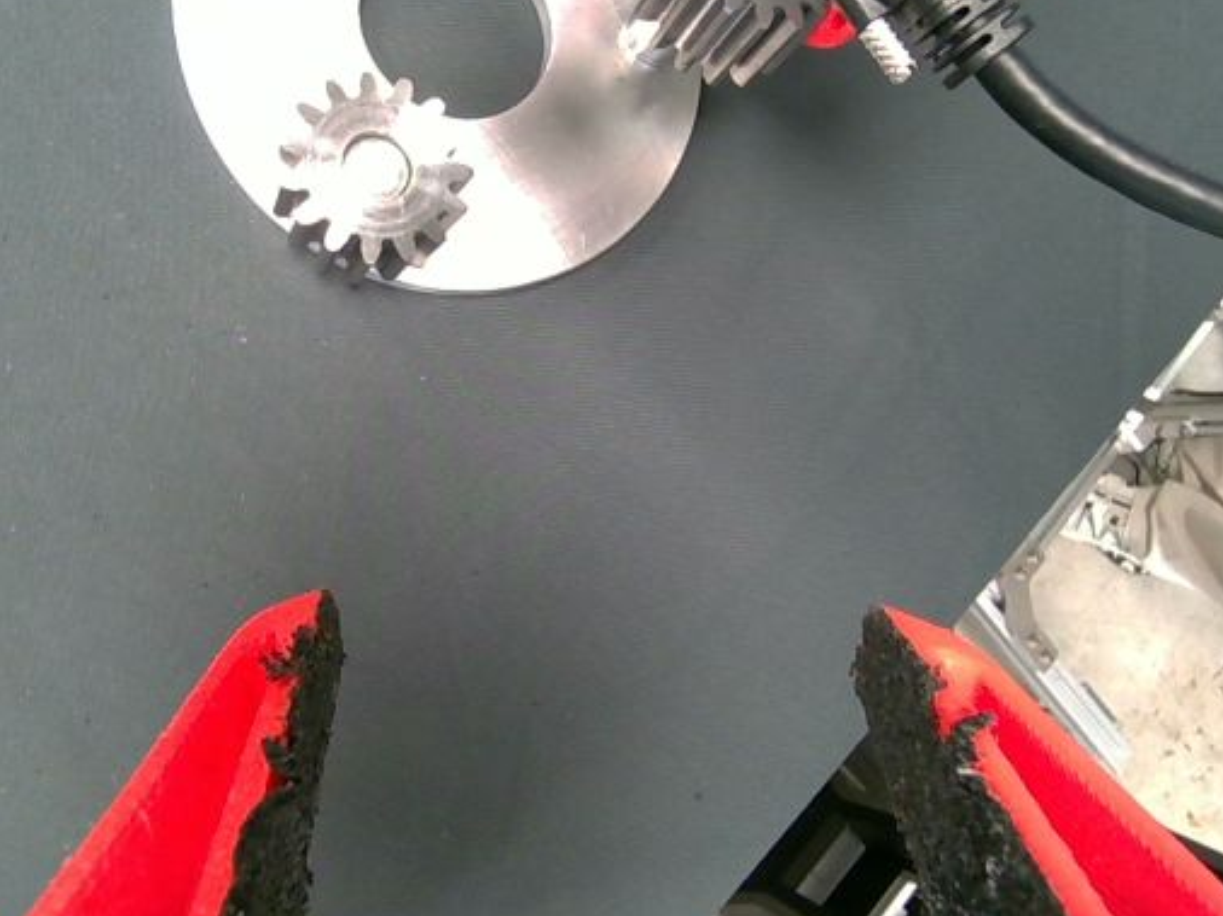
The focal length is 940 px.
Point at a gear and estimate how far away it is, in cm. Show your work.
Pixel: (371, 184)
Opposite edges: (321, 255), (418, 105)
Span in pixels = √((418 − 321)² + (255 − 105)²) = 179 px
Physical span ≈ 4.1 cm
Distance from the camera = focal length × physical span ÷ span in pixels = 940 × 4.1 ÷ 179 = 21.5 cm
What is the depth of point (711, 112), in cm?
26.4
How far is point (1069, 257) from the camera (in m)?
0.30
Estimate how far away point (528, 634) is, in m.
0.24
